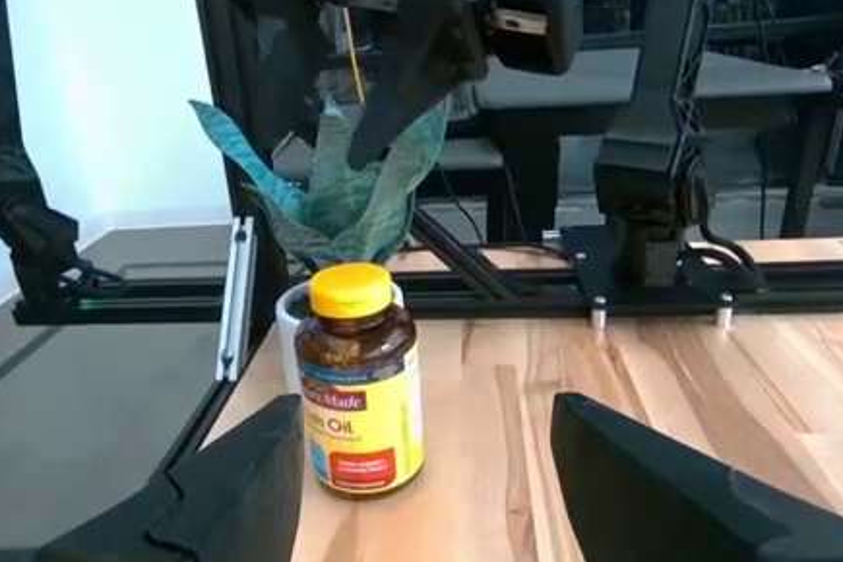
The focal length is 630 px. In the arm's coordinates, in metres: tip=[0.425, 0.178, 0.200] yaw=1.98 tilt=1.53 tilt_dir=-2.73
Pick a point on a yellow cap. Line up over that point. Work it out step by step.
Yellow cap: pixel (351, 287)
Where the gripper would land: below the picture
Offset right in the picture ~ -0.030 m
Offset up in the picture ~ 0.221 m
Picture right, in the arm's axes = (cos(yaw), sin(yaw)) = (cos(1.98), sin(1.98)) = (-0.398, 0.917)
Picture up, in the arm's axes = (-sin(yaw), cos(yaw)) = (-0.917, -0.398)
Move = offset right * picture right + offset up * picture up = -0.030 * (-0.398, 0.917) + 0.221 * (-0.917, -0.398) = (-0.191, -0.115) m
New position = tip + move = (0.425, 0.178) + (-0.191, -0.115) = (0.234, 0.063) m
Distance to move = sqrt((-0.191)**2 + (-0.115)**2) = 0.223 m
Lined up before the move (within 0.02 m)? 0.223 >= 0.02, so no
